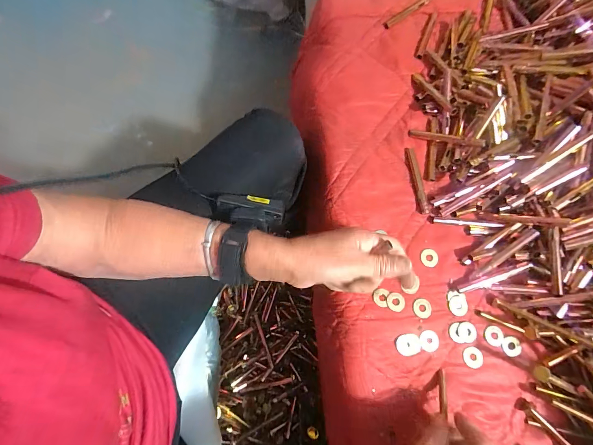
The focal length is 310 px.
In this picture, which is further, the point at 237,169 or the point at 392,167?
the point at 392,167

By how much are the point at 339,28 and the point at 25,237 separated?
47.2 centimetres

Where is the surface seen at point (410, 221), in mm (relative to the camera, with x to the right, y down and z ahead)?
(145, -1, 397)

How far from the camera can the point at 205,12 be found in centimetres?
94.1

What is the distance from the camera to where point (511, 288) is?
36.7 cm

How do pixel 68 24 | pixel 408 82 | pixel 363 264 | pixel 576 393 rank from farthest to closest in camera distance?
1. pixel 68 24
2. pixel 408 82
3. pixel 576 393
4. pixel 363 264

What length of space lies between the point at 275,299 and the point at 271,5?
88.0 cm

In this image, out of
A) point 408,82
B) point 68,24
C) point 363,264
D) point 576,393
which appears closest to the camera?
point 363,264

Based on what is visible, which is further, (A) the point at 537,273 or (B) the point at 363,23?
(B) the point at 363,23

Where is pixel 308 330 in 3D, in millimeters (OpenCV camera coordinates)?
(24, 207, 603)

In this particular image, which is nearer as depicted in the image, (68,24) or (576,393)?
(576,393)

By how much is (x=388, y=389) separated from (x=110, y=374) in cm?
27.9

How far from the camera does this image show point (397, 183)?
1.329 feet

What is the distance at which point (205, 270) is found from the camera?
0.326 metres

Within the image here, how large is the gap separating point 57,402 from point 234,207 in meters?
0.209

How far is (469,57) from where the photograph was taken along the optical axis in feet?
1.463

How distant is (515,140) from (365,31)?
26.0 centimetres

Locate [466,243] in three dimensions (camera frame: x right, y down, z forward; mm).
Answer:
(212, 26, 390)

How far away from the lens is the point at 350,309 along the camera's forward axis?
1.197ft

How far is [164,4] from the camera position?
0.957 meters

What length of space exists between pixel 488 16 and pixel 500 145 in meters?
0.245

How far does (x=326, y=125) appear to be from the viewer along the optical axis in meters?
0.422

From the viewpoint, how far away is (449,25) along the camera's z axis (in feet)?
1.565
